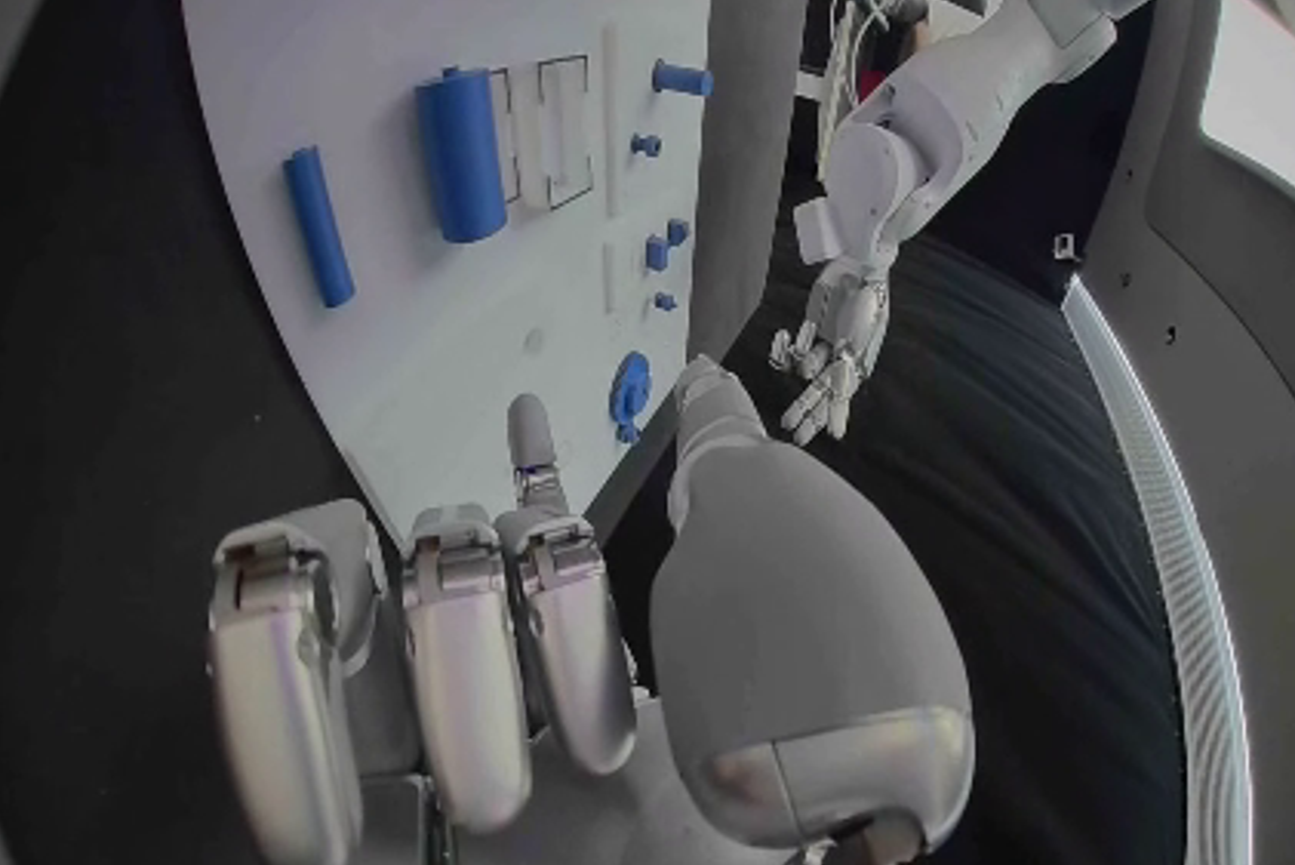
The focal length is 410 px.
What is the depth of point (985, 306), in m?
1.728
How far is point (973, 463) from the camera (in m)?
1.084
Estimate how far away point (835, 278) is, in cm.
42.4
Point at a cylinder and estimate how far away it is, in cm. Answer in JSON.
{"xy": [456, 152], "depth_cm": 14.2}
